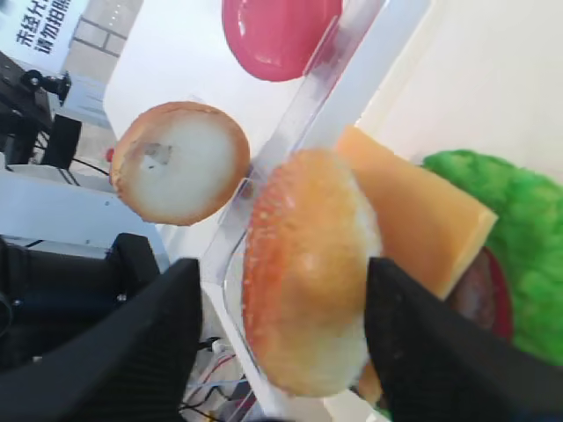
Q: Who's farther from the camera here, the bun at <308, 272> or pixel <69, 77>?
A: pixel <69, 77>
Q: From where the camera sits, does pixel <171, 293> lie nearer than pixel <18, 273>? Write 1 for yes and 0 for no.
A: 1
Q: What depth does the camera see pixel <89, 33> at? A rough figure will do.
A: about 252 cm
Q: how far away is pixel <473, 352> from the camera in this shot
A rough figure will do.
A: about 7 cm
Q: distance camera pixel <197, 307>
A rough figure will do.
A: about 12 cm
